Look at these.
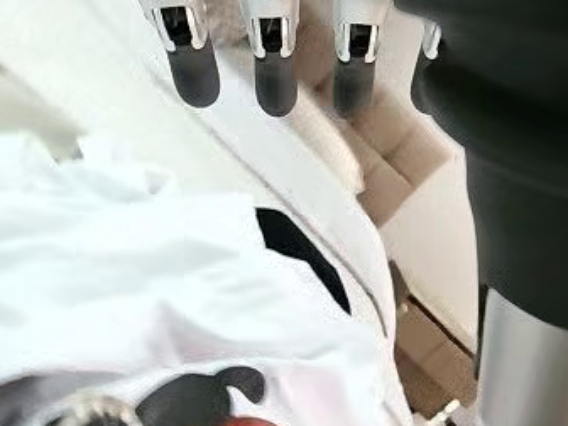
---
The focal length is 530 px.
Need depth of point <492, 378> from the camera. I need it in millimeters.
Close to 73mm.
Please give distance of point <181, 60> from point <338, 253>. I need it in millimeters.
roughly 826mm
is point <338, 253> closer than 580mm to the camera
no
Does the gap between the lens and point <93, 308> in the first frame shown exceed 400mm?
no
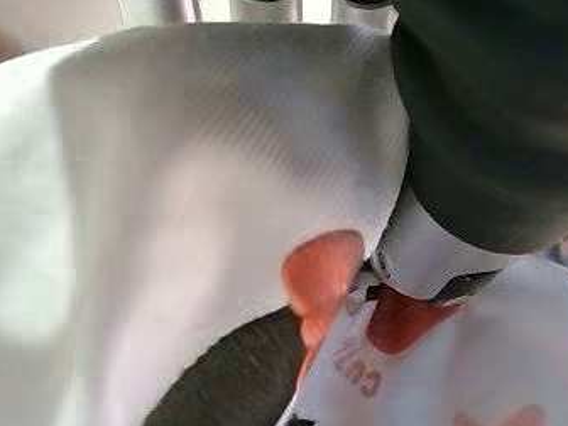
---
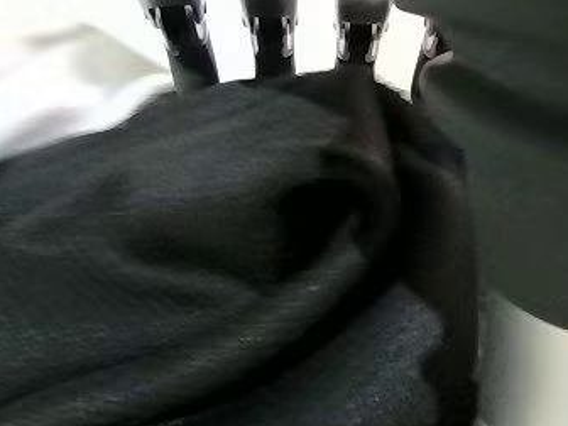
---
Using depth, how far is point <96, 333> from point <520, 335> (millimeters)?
About 64mm apart.
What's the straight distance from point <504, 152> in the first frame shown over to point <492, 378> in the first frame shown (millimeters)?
Around 36mm.
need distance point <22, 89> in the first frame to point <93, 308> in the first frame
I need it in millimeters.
Looks like 339mm.
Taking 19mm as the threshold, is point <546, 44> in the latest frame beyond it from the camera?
yes
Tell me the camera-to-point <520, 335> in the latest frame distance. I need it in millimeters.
Point <520, 335> in the latest frame sits about 63mm away.
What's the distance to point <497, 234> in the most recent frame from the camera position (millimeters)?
The camera is 59mm from point <497, 234> in the most recent frame.
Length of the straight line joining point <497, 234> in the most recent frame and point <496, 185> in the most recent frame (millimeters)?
roughly 7mm
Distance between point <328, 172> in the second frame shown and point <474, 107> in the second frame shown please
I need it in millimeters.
The distance is about 22mm.
